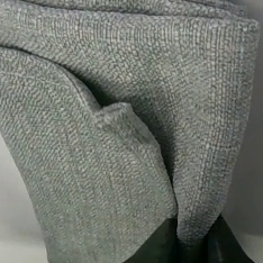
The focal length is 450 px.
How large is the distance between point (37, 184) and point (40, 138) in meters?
0.024

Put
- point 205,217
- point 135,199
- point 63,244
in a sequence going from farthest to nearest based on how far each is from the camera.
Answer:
point 63,244 > point 135,199 > point 205,217

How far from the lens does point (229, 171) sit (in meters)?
0.119

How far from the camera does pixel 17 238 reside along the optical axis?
0.246 meters

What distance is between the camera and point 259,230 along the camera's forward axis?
13.7 cm

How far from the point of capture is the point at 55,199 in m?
0.174

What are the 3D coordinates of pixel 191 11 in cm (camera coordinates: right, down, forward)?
(1.5, -2.9, 10.8)

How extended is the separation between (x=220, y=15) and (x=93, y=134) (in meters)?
0.057

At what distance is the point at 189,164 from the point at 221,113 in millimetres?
20

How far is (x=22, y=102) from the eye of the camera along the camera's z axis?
0.500ft

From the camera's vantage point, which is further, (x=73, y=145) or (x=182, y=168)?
(x=73, y=145)

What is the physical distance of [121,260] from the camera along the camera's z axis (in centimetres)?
17.2

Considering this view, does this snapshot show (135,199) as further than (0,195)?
No

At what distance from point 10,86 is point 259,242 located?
3.71 inches

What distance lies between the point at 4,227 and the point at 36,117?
0.115m

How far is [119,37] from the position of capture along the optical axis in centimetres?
12.0

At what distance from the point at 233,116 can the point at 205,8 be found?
27mm

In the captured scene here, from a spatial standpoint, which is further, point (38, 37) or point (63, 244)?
point (63, 244)

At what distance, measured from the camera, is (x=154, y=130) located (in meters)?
0.134

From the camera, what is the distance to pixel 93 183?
156 mm

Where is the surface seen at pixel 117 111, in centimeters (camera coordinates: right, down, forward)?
(-0.4, -0.5, 13.0)

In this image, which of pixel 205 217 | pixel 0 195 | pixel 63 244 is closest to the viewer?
pixel 205 217

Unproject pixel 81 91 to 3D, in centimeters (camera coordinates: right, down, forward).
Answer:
(-1.4, -1.1, 13.6)
